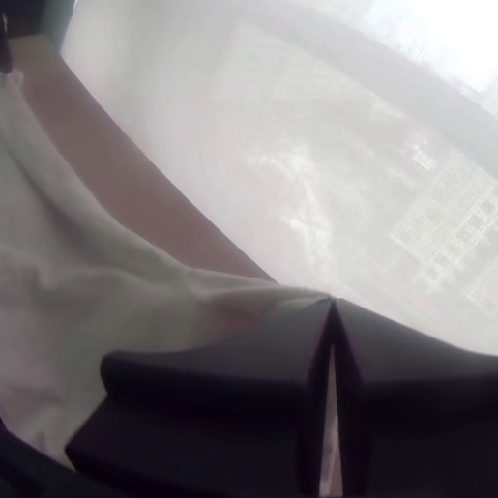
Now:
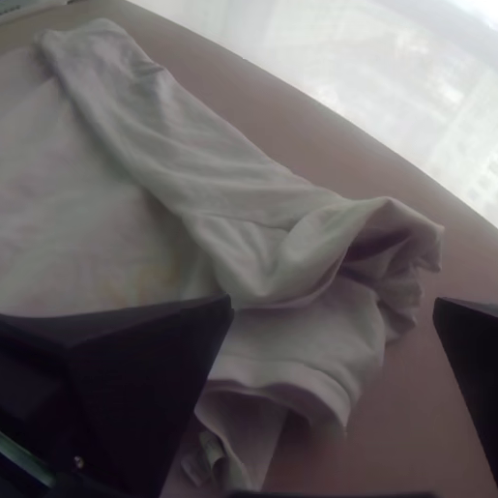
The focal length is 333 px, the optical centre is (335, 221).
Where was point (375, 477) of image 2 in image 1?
out of view
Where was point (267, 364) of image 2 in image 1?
out of view
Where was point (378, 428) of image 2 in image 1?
out of view
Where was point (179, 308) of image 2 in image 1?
on the gripper
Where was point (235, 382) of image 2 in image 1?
out of view
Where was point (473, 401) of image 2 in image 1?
on the gripper
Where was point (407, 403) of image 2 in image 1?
out of view
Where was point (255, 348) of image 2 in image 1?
out of view
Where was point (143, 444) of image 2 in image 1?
on the gripper
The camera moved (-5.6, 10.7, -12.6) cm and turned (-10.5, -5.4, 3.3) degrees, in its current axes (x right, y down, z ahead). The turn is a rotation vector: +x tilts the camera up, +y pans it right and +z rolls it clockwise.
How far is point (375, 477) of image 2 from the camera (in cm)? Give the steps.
Same point in image 1: out of view, so can't triangulate
Depth ≈ 14.2 cm
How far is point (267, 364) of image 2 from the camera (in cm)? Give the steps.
Same point in image 1: out of view, so can't triangulate
Depth ≈ 13.1 cm
